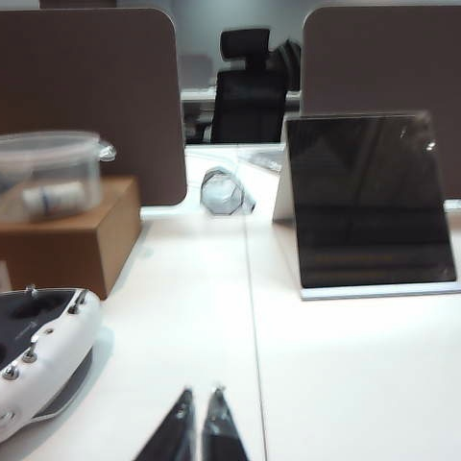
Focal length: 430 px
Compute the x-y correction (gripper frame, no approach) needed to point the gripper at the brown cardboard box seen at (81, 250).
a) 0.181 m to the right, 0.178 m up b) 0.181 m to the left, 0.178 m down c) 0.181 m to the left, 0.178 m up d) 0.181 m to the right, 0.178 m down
b

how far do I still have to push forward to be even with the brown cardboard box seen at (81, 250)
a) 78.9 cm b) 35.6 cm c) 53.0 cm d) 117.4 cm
b

